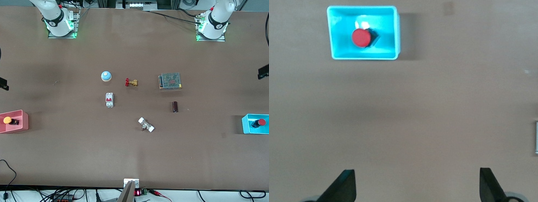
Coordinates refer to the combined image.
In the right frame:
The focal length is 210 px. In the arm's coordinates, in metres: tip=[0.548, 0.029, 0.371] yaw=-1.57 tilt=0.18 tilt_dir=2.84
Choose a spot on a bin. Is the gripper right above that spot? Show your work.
Bin: at (365, 56)
Spot straight below the gripper: (435, 79)
Offset right in the image ~ -0.158 m
Offset up in the image ~ 0.063 m
Image right, in the arm's axes = (cos(yaw), sin(yaw)) = (cos(-1.57), sin(-1.57)) = (0.001, -1.000)
Image up, in the arm's axes = (-sin(yaw), cos(yaw)) = (1.000, 0.001)
Move = offset right * image right + offset up * image up = -0.158 * (0.001, -1.000) + 0.063 * (1.000, 0.001) = (0.063, 0.158) m
New position = tip + move = (0.548, 0.029) + (0.063, 0.158) = (0.611, 0.187) m
Length of the move = sqrt(0.063**2 + 0.158**2) = 0.170 m
Lined up (within 0.02 m)? 0.170 >= 0.02, so no
